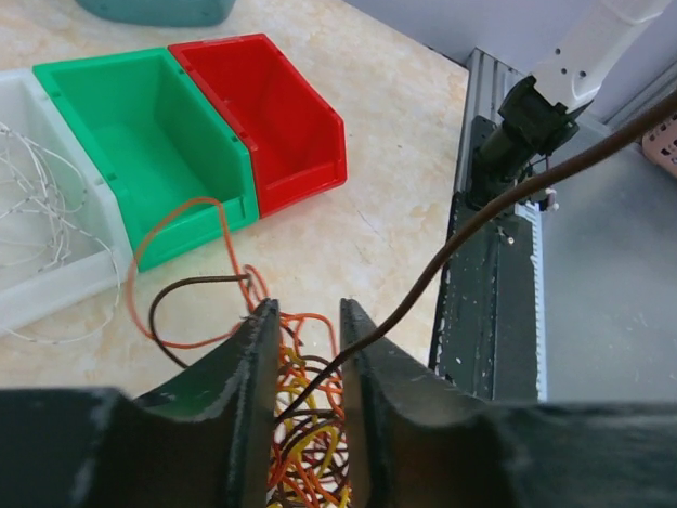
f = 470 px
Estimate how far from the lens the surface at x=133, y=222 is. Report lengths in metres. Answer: Depth: 0.341 metres.
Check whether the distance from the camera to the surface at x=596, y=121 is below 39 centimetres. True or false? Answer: False.
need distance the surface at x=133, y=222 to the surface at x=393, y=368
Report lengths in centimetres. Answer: The distance is about 30.2 centimetres.
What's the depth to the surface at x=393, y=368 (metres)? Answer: Maybe 0.092 metres.
